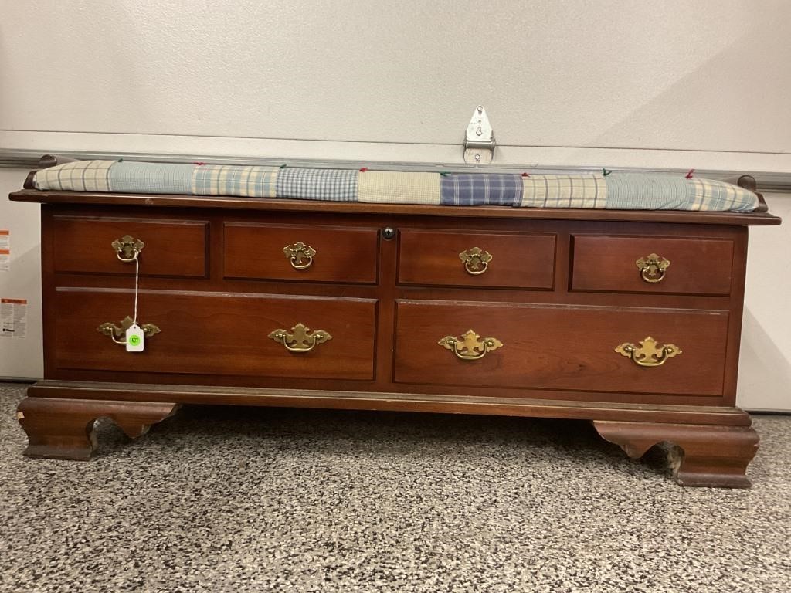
Which of these is closer to the viewer: the plaid fabric cushion near (x=404, y=188) or the spot at (x=561, y=52)? Answer: The plaid fabric cushion near (x=404, y=188).
I want to know how far the white string on tag near (x=134, y=328) is from the camera. Answer: 1165mm.
What's the distance to the drawer front panel near (x=561, y=347) from the camera position? Answer: 1164mm.
